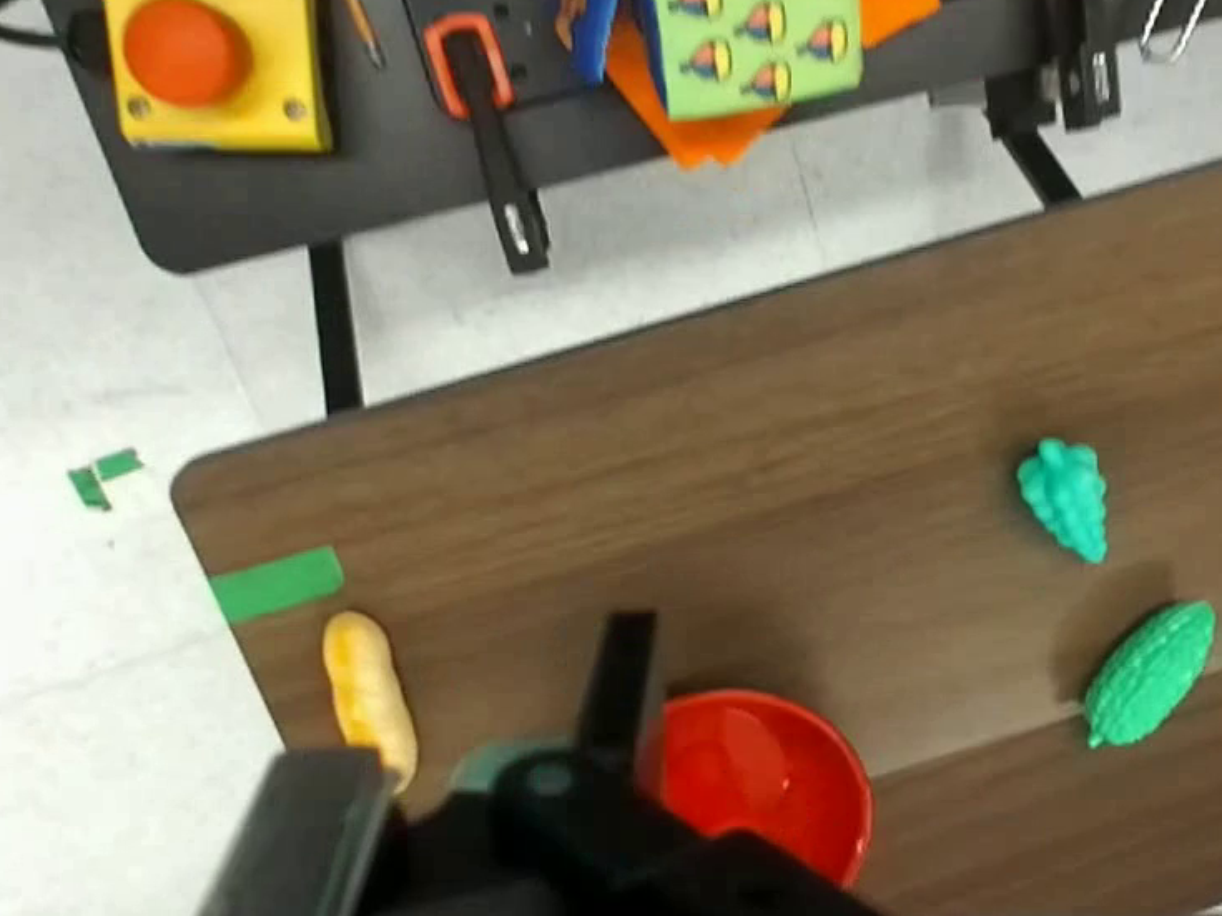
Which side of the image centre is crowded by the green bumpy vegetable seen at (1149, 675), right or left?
right
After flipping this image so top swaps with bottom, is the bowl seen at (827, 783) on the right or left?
right
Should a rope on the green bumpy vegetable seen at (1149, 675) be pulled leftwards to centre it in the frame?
yes
